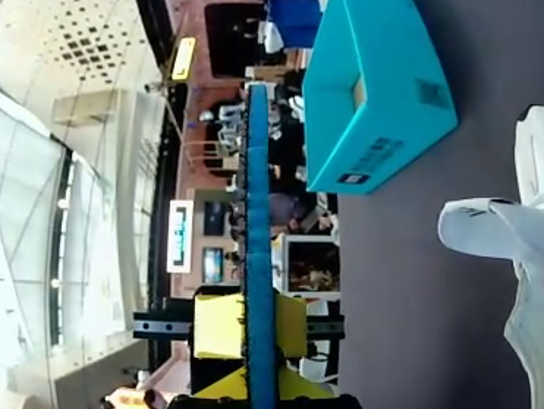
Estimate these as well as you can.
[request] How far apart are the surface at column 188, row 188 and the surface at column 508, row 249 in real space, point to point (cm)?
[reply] 720
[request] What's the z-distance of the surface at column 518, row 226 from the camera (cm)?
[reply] 11
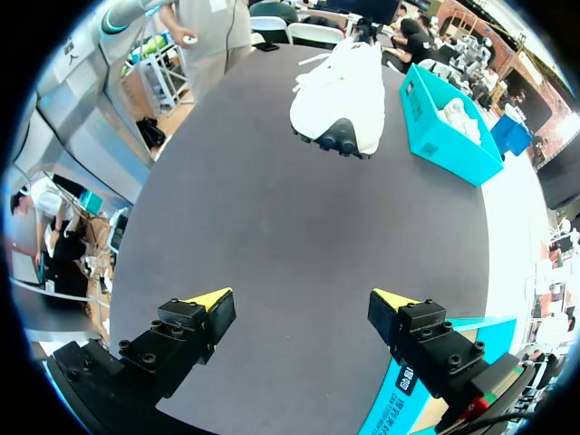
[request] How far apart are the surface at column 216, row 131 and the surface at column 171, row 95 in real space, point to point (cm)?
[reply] 187
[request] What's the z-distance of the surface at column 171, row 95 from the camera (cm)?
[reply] 133
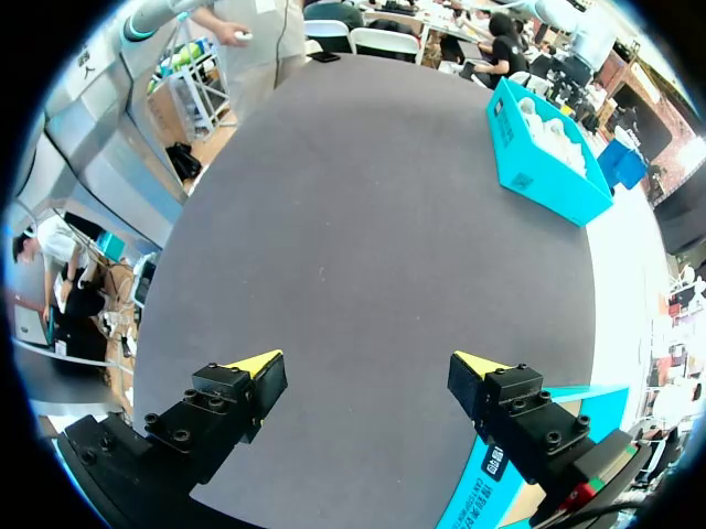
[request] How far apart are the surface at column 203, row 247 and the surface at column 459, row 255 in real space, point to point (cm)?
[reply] 45
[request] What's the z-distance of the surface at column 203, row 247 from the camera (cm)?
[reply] 34
